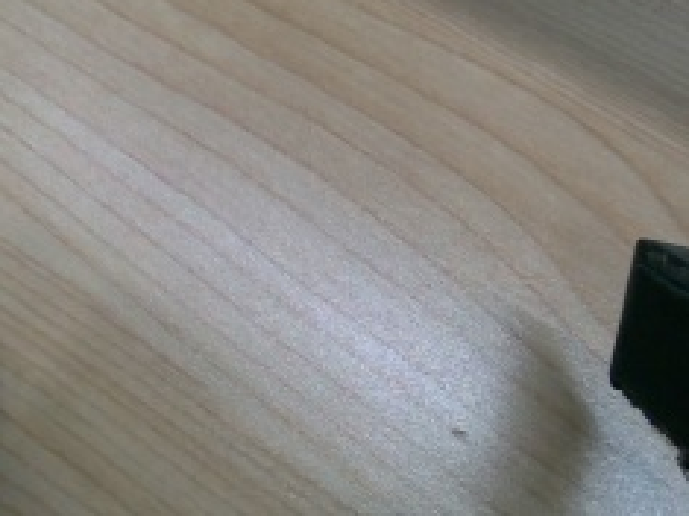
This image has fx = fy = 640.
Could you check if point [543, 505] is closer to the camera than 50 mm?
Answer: Nope
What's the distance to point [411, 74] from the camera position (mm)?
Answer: 134 mm, roughly.
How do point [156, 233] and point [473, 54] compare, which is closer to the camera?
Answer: It looks like point [156, 233] is nearer.
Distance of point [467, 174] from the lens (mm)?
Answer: I'd estimate 126 mm.
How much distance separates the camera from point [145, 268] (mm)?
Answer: Around 111 mm.
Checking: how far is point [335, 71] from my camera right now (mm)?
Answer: It's about 132 mm away.
